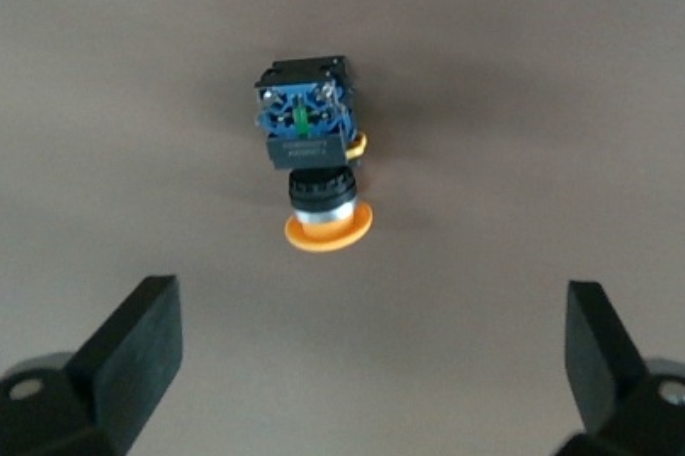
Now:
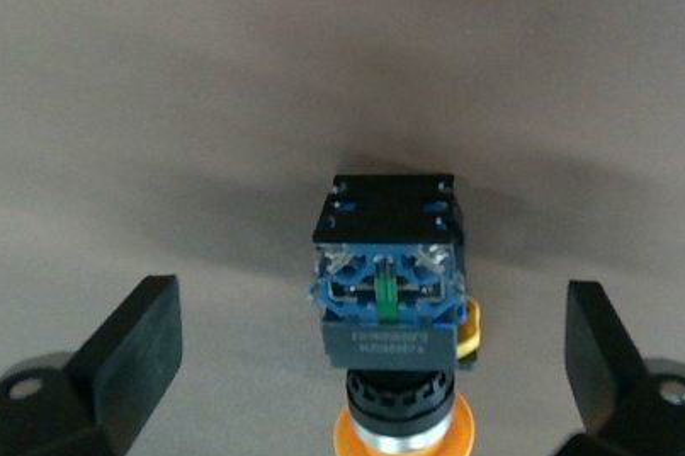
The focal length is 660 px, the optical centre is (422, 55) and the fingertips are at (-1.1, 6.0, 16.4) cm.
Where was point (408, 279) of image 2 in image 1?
[312, 108]
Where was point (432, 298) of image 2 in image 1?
[327, 119]
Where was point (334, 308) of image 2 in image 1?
[271, 129]
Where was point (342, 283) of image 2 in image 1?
[275, 113]
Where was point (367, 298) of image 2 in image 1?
[290, 122]
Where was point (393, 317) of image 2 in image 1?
[305, 132]
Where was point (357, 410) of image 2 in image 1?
[293, 200]
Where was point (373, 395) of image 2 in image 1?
[301, 188]
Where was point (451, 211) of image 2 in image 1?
[336, 70]
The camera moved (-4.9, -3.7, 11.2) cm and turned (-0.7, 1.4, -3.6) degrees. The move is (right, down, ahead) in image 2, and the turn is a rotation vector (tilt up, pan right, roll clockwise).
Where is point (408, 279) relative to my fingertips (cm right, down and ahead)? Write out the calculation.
Same point in image 1: (312, 108)
Lens distortion: small
Without the rotation = (312, 108) rotated by (0.7, -1.4, 3.6) degrees = (293, 93)
Disparity in y = 93 - 279 = -186 px
Pixels from centre = 93 - 55 = 38 px
Depth = (focal length × move down - pixels from centre × move ahead) / disparity = (660 × (-3.7) - 38 × 11.2) / (-186) = (-2442 - 425.6) / (-186) = -2867.6 / (-186) = 15.4 cm
Right of the camera = (x - centre x) × depth / focal length = (408 - 422) × 15.4 / 660 = -0.3 cm
Down from the camera = (y - centre y) × depth / focal length = (279 - 55) × 15.4 / 660 = 5.2 cm
Offset = (right, down, depth) - fingertips = (-0.3, 5.2, 15.4) - (-1.1, 6.0, 16.4) = (0.8, -0.8, -1.0) cm
Is that point where the fingertips would close? yes
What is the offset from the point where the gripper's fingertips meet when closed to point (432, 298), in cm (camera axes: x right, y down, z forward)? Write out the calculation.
Same point in image 1: (327, 119)
Lens distortion: small
Without the rotation = (327, 119) rotated by (0.7, -1.4, 3.6) degrees = (307, 104)
Disparity in y = 104 - 298 = -194 px
Pixels from centre = 104 - 55 = 49 px
Depth = (focal length × move down - pixels from centre × move ahead) / disparity = (660 × (-3.7) - 49 × 11.2) / (-194) = (-2442 - 548.8) / (-194) = -2990.8 / (-194) = 15.4 cm
Right of the camera = (x - centre x) × depth / focal length = (432 - 422) × 15.4 / 660 = 0.2 cm
Down from the camera = (y - centre y) × depth / focal length = (298 - 55) × 15.4 / 660 = 5.7 cm
Offset = (right, down, depth) - fingertips = (0.2, 5.7, 15.4) - (-1.1, 6.0, 16.4) = (1.3, -0.3, -1.0) cm
Is that point where the fingertips would close? yes
